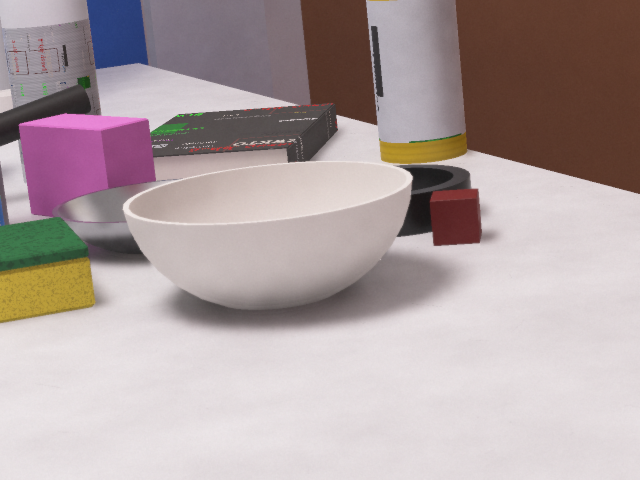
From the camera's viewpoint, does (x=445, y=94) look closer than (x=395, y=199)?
No

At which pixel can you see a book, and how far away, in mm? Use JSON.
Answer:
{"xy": [240, 139], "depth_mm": 1204}

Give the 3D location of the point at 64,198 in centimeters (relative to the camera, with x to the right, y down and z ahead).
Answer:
(-17.0, -2.8, 109.1)

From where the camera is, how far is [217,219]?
35.50 inches

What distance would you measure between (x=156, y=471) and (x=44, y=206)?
522 mm

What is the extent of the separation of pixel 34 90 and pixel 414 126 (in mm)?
284

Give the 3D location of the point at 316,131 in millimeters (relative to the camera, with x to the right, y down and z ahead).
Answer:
(-3, -83, 1252)

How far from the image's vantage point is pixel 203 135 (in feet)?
4.066

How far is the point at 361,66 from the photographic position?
75.57 inches

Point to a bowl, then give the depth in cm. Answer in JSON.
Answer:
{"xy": [272, 247], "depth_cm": 77.5}

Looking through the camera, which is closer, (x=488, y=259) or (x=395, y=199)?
(x=395, y=199)

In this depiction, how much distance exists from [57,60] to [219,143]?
0.444ft

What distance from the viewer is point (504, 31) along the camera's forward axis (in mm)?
1584

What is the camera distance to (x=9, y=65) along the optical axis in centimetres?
122.3

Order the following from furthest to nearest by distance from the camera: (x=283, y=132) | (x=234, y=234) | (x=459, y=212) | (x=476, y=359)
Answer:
(x=283, y=132)
(x=459, y=212)
(x=234, y=234)
(x=476, y=359)

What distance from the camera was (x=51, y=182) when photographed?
1.098 meters

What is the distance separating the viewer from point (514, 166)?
1.120m

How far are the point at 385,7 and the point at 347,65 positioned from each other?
2.668 feet

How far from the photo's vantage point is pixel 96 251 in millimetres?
991
